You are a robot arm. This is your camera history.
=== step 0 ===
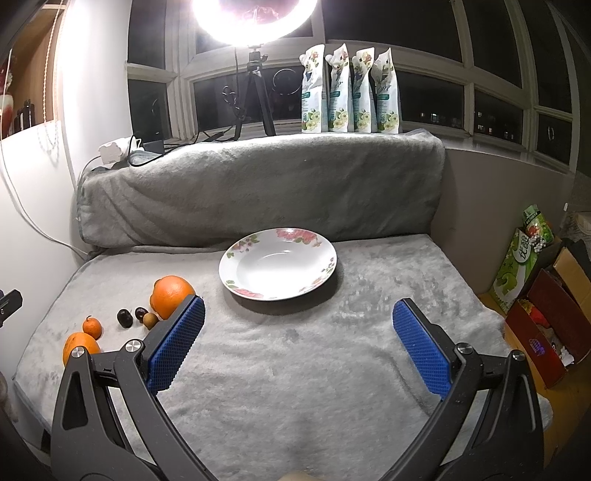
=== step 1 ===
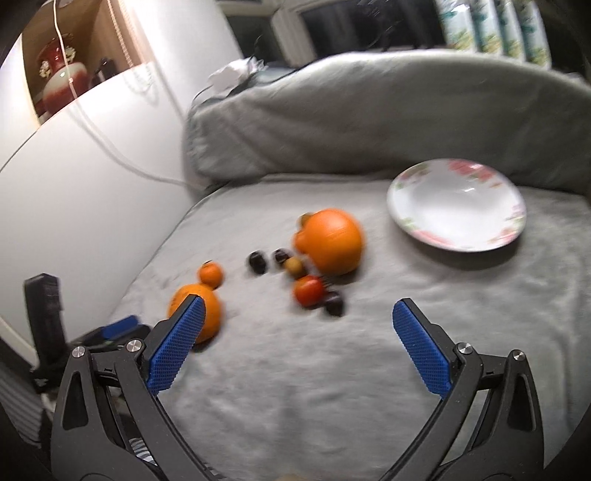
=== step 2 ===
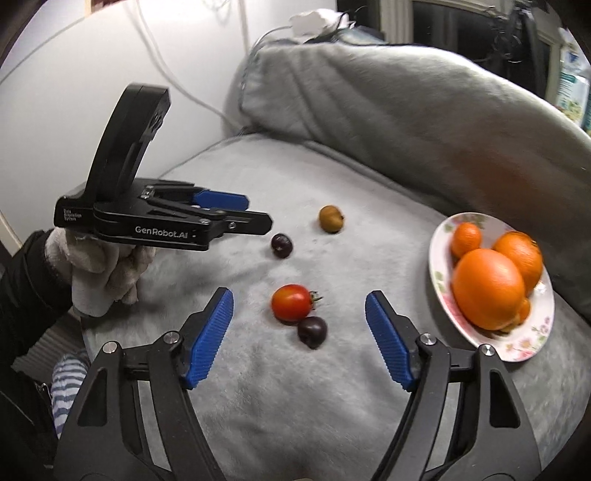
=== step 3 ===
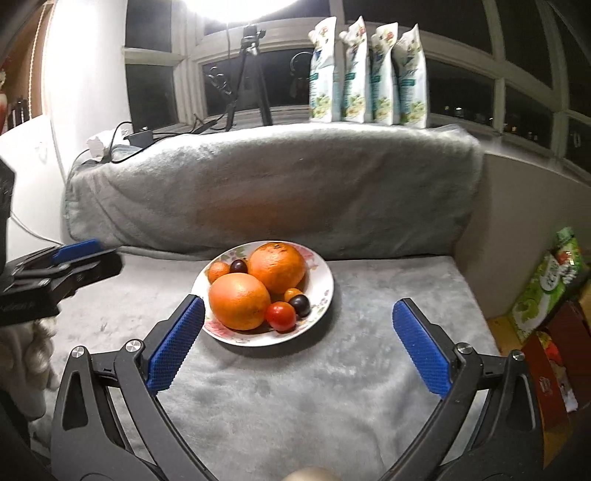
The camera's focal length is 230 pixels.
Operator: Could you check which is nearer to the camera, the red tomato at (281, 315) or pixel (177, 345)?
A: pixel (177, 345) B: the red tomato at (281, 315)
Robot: A
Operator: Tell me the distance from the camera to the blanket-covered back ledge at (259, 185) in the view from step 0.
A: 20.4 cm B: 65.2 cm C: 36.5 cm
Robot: C
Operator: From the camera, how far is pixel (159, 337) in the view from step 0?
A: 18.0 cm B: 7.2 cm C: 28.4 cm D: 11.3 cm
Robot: B
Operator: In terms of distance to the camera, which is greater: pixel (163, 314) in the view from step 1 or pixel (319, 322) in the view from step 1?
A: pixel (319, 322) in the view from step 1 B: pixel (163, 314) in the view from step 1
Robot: B
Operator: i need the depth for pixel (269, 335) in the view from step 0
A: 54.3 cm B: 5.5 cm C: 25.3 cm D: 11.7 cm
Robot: C
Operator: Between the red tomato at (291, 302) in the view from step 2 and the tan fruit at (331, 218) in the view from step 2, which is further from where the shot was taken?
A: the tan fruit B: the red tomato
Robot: A
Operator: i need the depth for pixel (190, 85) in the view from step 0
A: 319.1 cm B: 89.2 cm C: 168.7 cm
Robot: B
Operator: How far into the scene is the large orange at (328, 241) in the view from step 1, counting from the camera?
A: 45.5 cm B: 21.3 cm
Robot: B
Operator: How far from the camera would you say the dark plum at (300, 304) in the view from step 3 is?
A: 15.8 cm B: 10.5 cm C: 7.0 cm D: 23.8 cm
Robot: D
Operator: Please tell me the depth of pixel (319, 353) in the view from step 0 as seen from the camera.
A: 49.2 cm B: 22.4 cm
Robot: B
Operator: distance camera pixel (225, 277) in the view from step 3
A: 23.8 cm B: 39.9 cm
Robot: A
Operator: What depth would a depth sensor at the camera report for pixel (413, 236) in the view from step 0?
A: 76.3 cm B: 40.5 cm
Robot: B
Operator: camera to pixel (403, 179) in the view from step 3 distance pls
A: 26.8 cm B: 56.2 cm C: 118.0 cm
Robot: A
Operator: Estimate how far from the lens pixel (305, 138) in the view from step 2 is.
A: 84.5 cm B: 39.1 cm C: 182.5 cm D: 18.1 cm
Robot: B
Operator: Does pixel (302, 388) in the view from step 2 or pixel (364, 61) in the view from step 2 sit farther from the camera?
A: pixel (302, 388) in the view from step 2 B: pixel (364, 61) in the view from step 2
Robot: B
